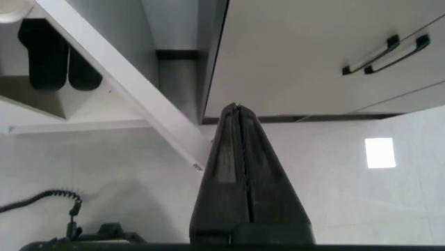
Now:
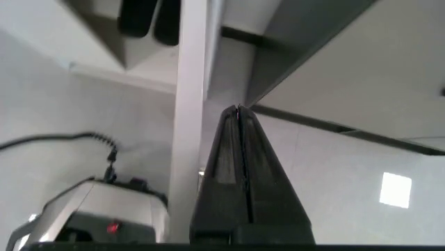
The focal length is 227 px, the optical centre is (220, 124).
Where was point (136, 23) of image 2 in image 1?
[50, 77]
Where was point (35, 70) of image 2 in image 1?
out of view
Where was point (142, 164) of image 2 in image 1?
[111, 207]
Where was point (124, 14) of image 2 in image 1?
[35, 71]
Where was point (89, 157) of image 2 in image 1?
[53, 216]
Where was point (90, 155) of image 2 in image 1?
[53, 215]
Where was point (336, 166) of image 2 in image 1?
[304, 152]
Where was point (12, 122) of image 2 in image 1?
out of view
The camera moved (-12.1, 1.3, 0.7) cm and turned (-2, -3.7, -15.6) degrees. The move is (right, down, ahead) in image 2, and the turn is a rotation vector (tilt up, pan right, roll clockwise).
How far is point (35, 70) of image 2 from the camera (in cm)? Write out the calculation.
Match in image 1: out of view, so can't triangulate
Estimated depth: about 87.8 cm
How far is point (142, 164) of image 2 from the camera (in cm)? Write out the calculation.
Match in image 1: (111, 207)
Lens distortion: small
With the camera's turn undone = (111, 207) rotated by (2, 3.7, 15.6) degrees = (113, 167)
Disparity in x = 113 - 142 = -29 px
Pixels from centre = 113 - 220 = -107 px
Depth = (focal length * move right - pixels from centre * move ahead) / disparity = (227 * (-12.1) - (-107) * 0.7) / (-29) = (-2746.7 - (-74.9)) / (-29) = -2671.8 / (-29) = 92.1 cm
